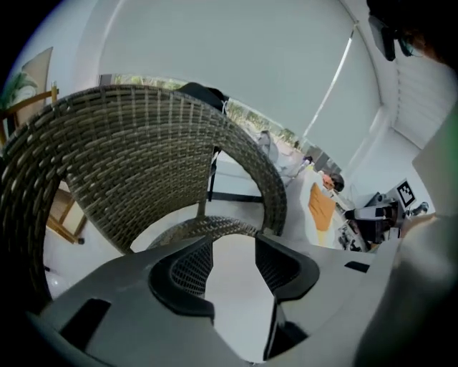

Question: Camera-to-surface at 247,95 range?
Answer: About 58.8 cm.

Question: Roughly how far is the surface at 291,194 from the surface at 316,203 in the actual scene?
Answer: About 24.6 cm.

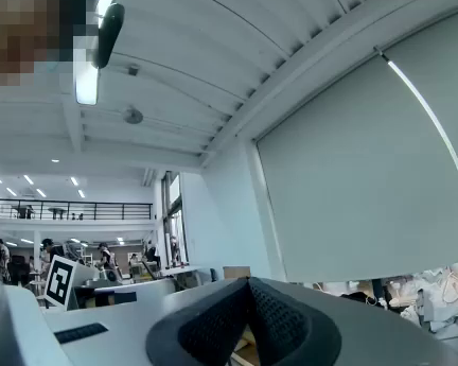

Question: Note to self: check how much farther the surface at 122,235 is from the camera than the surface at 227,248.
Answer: About 373.2 cm.

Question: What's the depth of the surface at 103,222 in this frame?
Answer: About 522.7 cm.

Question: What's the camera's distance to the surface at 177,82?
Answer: About 154.8 cm.

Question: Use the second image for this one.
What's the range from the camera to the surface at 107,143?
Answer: About 207.0 cm.

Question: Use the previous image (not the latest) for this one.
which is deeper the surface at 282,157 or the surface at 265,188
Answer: The surface at 282,157.

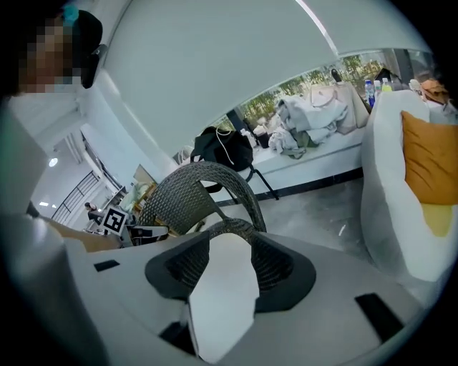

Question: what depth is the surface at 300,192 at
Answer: About 70.8 cm.

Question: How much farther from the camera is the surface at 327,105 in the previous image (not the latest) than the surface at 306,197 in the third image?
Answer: 63.3 cm.

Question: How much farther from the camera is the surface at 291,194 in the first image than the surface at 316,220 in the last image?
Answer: 22.5 cm.

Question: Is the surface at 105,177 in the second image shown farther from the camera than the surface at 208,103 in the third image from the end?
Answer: Yes.

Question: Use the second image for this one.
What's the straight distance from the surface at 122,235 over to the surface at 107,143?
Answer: About 521.8 cm.

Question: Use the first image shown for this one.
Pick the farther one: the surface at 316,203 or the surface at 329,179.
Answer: The surface at 329,179.

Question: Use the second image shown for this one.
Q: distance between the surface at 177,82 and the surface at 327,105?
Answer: About 150.7 cm.

